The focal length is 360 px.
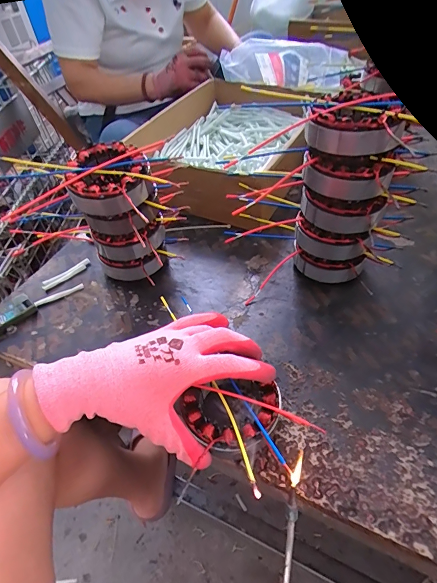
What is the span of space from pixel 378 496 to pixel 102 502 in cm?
72.5

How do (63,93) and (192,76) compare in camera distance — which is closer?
(192,76)

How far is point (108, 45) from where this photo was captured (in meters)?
0.85

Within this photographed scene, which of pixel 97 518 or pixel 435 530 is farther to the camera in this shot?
pixel 97 518

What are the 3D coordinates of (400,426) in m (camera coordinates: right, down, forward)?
(0.163, 0.121, 0.325)

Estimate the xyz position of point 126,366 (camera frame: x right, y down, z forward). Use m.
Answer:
(-0.070, 0.057, 0.276)

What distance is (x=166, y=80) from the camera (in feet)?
2.65

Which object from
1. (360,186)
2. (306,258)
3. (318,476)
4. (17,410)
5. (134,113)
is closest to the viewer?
(17,410)

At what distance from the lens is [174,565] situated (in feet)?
2.39

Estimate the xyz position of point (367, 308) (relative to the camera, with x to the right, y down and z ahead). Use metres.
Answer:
(0.171, 0.020, 0.417)

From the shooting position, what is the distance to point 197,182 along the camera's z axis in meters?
0.50

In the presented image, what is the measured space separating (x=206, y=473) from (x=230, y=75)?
2.761ft

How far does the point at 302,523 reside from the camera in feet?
2.48

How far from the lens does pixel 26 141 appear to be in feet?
3.57

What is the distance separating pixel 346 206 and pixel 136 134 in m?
0.37

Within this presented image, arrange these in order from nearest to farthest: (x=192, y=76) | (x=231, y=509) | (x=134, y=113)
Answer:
(x=231, y=509) < (x=192, y=76) < (x=134, y=113)

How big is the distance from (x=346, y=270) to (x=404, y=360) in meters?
0.12

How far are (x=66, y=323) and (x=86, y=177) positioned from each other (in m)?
0.17

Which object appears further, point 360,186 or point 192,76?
point 192,76

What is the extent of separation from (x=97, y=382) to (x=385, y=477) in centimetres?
24.3

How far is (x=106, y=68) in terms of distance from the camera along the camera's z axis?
85.9 centimetres

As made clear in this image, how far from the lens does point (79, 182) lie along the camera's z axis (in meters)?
0.36

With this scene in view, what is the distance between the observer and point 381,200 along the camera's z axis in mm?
370
